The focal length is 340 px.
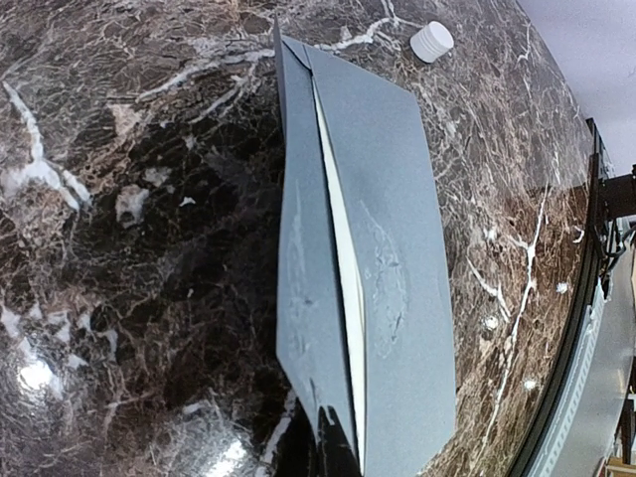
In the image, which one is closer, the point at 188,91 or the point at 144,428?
the point at 144,428

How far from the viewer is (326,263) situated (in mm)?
126

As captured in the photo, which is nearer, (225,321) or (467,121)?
(225,321)

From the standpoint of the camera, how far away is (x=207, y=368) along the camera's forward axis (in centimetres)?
12.2

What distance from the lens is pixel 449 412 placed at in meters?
0.164

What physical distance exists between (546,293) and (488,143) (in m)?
0.149

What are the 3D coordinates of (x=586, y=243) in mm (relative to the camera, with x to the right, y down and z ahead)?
(360, 5, 341)

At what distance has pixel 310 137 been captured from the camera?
128 mm

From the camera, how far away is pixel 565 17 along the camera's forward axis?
0.381 m

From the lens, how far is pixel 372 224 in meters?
0.145

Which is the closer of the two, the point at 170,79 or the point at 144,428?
the point at 144,428

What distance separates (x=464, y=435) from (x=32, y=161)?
0.280 metres

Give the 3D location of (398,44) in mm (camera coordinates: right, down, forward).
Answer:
(62, -135, 203)

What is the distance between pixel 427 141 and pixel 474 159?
51 millimetres

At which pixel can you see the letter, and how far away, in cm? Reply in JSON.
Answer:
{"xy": [340, 248], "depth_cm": 13.1}

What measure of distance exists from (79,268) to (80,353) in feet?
0.102

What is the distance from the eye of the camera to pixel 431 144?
201 mm

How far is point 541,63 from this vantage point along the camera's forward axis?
0.362 m
